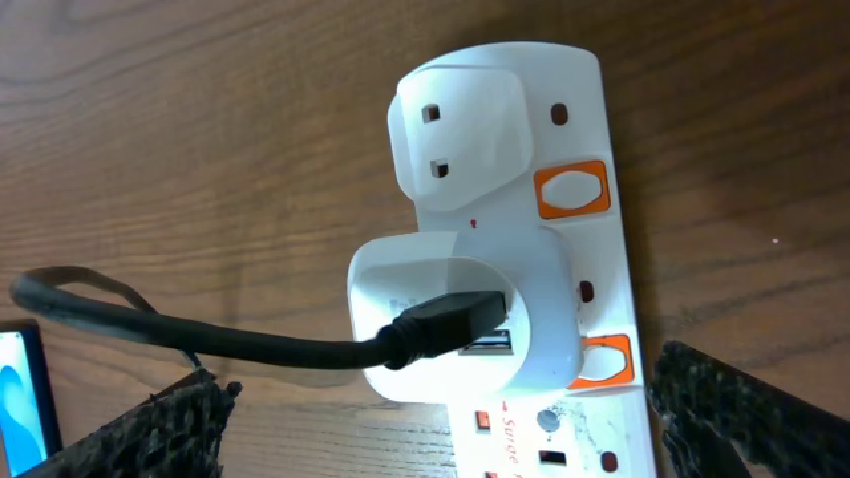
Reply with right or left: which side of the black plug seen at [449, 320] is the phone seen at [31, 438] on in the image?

left

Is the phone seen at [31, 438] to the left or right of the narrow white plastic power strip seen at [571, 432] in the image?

left

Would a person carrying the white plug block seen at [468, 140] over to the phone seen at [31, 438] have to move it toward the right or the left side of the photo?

left

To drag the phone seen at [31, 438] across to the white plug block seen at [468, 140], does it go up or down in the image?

up

